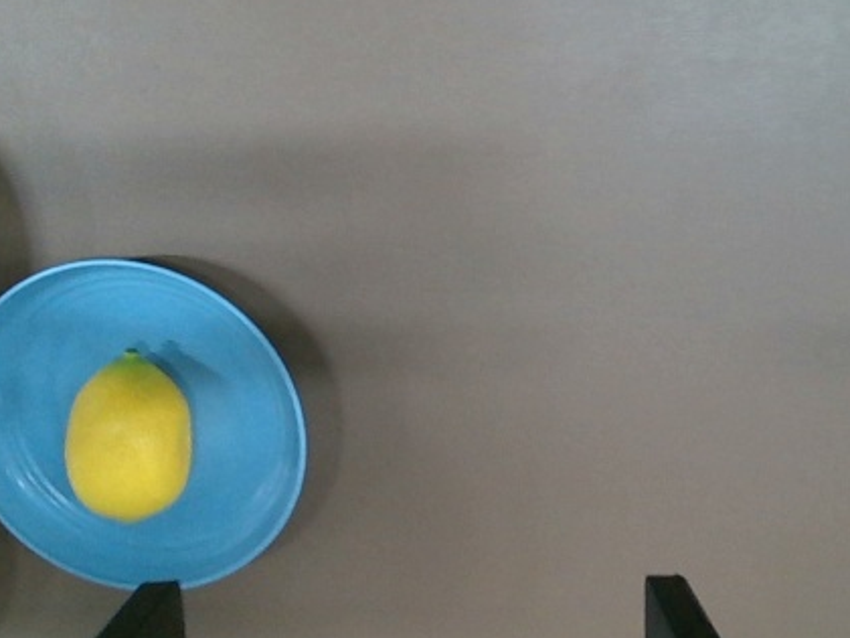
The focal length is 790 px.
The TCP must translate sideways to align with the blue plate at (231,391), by 0.12 meters to the left.
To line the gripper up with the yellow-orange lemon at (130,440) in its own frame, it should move 0.16 meters to the left and 0.04 meters down.
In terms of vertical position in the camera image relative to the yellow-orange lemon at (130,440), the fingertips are further down.
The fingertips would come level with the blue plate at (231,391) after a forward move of 0.27 meters.
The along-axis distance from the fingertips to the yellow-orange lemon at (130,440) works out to 0.23 meters.
